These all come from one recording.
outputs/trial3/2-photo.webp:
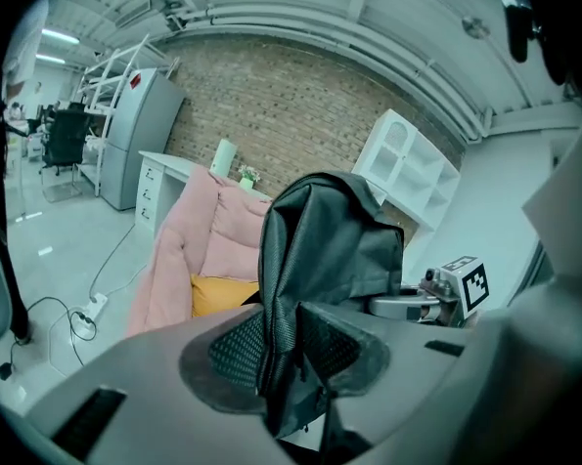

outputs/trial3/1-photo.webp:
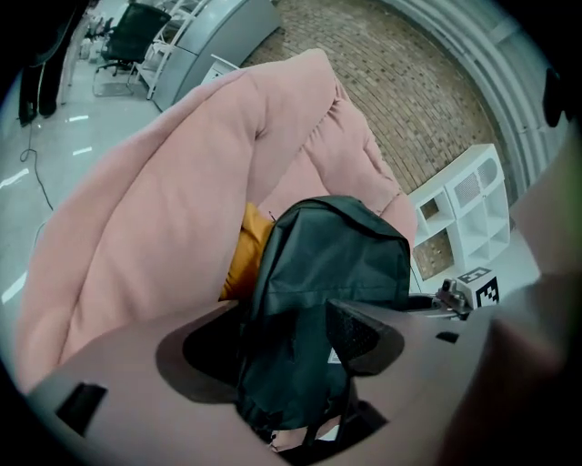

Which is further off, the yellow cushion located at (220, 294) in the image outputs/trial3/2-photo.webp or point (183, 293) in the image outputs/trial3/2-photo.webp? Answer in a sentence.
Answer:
I think the yellow cushion located at (220, 294) in the image outputs/trial3/2-photo.webp.
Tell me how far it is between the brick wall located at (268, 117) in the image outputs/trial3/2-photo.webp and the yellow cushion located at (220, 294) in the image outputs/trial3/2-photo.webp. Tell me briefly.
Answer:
Estimated: 1.578 m.
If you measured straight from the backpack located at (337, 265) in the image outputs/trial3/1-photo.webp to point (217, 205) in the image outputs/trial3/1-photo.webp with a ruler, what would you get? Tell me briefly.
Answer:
Around 0.148 m.
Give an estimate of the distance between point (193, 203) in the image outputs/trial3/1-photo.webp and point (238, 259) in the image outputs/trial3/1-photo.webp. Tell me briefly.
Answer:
Roughly 0.105 m.
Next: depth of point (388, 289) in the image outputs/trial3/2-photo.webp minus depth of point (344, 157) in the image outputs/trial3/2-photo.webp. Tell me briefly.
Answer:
About -1.135 m.
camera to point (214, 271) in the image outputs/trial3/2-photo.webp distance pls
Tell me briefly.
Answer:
Around 0.501 m.
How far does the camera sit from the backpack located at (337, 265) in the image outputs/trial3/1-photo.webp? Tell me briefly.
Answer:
Depth: 0.164 m.
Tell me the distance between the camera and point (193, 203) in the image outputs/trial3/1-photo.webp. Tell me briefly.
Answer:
Roughly 0.090 m from the viewpoint.
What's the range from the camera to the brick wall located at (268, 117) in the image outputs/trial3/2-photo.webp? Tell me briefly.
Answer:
About 1.237 m from the camera.
